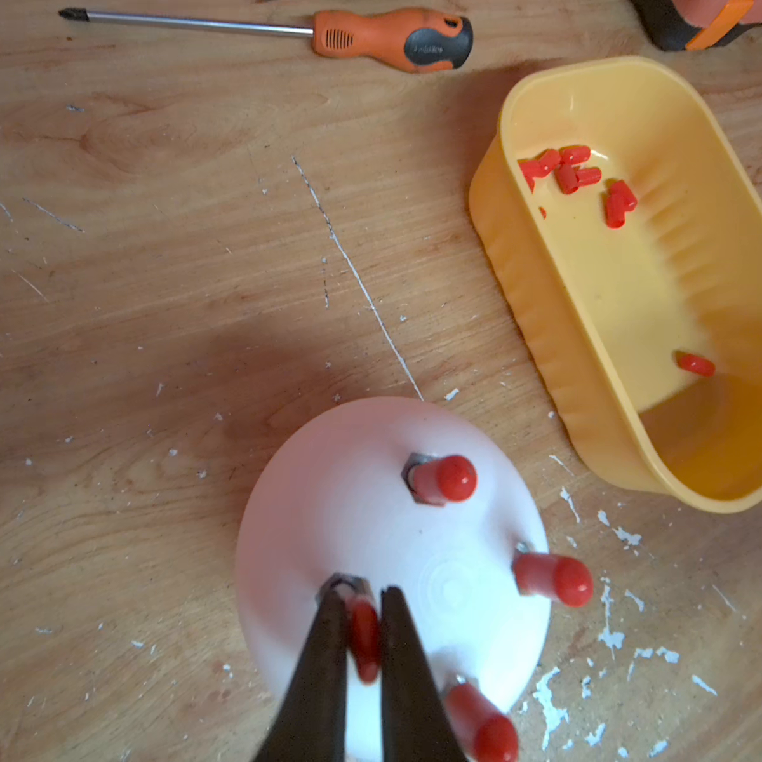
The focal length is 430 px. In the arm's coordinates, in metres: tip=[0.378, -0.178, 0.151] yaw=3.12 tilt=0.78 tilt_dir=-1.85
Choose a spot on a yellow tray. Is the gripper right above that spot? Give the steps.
Yellow tray: at (691, 281)
Going straight down, the gripper lands at: (358, 610)
Gap right in the picture ≈ 0.276 m
Gap up in the picture ≈ 0.161 m
Picture right, in the arm's axes = (cos(yaw), sin(yaw)) = (cos(3.12), sin(3.12)) = (-1.000, 0.022)
Picture up, in the arm's axes = (-sin(yaw), cos(yaw)) = (-0.022, -1.000)
Move = gap right × picture right + gap up × picture up = 0.276 × (-1.000, 0.022) + 0.161 × (-0.022, -1.000) = (-0.280, -0.155) m
New position = tip + move = (0.378, -0.178) + (-0.280, -0.155) = (0.098, -0.333) m
Length of the move = √((-0.280)² + (-0.155)²) = 0.320 m
Lined up (within 0.02 m)? 0.320 ≥ 0.02, so no
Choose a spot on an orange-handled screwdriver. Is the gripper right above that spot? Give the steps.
Orange-handled screwdriver: at (420, 40)
Going straight down, the gripper lands at: (358, 610)
Gap right in the picture ≈ 0.069 m
Gap up in the picture ≈ 0.297 m
Picture right, in the arm's axes = (cos(yaw), sin(yaw)) = (cos(3.12), sin(3.12)) = (-1.000, 0.022)
Picture up, in the arm's axes = (-sin(yaw), cos(yaw)) = (-0.022, -1.000)
Move = gap right × picture right + gap up × picture up = 0.069 × (-1.000, 0.022) + 0.297 × (-0.022, -1.000) = (-0.076, -0.295) m
New position = tip + move = (0.378, -0.178) + (-0.076, -0.295) = (0.302, -0.473) m
Length of the move = √((-0.076)² + (-0.295)²) = 0.305 m
Lined up (within 0.02 m)? 0.305 ≥ 0.02, so no
